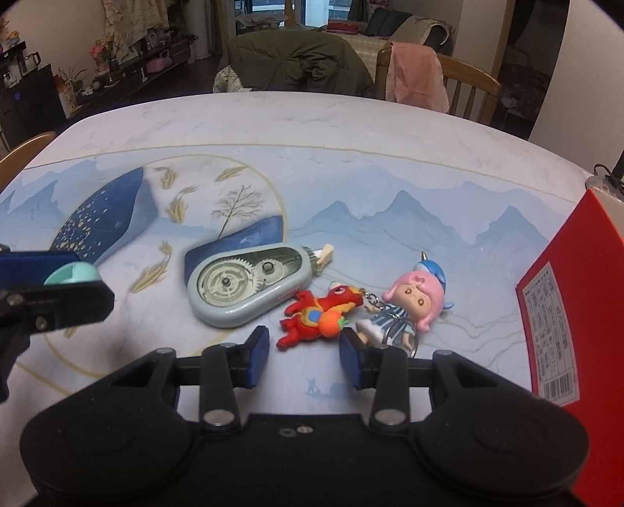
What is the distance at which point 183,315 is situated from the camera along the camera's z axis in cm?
17.6

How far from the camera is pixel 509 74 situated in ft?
7.173

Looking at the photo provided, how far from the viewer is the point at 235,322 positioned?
0.165m

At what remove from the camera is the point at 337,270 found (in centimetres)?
20.1

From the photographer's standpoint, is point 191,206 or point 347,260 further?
point 191,206

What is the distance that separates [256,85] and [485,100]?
0.841 meters

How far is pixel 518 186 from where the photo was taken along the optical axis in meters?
0.284

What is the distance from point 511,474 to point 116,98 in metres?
3.249

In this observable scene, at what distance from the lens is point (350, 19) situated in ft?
10.215

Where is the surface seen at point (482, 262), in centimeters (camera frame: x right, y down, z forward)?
(14.5, -0.4, 20.9)

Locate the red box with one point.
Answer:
(565,312)

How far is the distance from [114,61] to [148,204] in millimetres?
3196

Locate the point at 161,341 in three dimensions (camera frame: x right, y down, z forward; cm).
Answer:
(-9.2, 4.7, 16.5)

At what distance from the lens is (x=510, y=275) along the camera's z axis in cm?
20.0

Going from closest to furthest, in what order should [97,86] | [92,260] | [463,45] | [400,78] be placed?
[92,260] → [400,78] → [463,45] → [97,86]

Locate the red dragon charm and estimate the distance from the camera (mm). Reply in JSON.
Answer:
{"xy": [316, 314], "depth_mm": 157}

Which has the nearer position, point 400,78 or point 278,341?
point 278,341

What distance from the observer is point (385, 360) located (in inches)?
3.48

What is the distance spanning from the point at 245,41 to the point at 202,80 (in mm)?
2424
